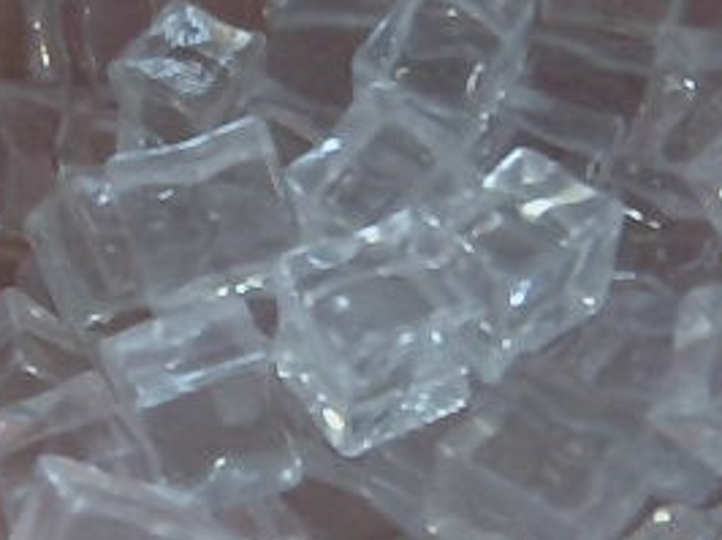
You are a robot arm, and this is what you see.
Judging by eye, pixel 658,1 is 8.4 inches from the camera.
Pixel 432,497 sits 6.9 inches from the camera.
Of the two, pixel 172,335 and pixel 647,44, the one nearest the camera is pixel 172,335.
The estimated distance from pixel 172,335 to pixel 432,497 is 1.7 inches.
